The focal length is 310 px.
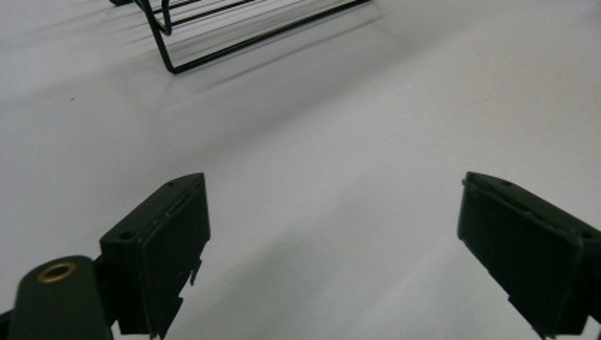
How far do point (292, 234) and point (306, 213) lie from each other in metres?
0.013

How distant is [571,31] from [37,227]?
0.412m

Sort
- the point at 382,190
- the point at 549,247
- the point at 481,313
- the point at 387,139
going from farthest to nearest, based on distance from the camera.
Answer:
the point at 387,139
the point at 382,190
the point at 481,313
the point at 549,247

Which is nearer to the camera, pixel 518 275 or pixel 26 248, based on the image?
pixel 518 275

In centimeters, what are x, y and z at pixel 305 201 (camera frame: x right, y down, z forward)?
(0.2, 1.6, 15.6)

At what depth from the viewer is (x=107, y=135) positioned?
17.3 centimetres

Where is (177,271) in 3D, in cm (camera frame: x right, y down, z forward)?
(-3.0, 2.5, 7.6)

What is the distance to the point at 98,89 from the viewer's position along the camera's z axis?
0.636ft

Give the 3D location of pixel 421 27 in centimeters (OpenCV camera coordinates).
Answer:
(10.3, -12.1, 26.0)

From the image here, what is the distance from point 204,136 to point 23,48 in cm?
15.6

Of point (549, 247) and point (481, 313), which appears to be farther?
point (481, 313)

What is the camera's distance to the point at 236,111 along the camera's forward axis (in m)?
0.190

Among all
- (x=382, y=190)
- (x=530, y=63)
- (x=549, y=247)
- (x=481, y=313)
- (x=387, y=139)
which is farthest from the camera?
(x=530, y=63)

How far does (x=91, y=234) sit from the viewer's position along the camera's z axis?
0.140 meters

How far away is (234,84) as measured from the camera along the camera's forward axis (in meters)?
0.204

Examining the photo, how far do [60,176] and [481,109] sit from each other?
25.3 centimetres

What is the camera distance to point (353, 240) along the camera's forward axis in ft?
0.479

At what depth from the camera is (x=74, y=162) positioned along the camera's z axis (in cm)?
16.2

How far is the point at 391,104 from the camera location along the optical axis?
203 millimetres

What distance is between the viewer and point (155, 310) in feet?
0.216

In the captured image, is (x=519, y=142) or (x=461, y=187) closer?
(x=461, y=187)

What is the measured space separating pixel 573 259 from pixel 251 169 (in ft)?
0.439
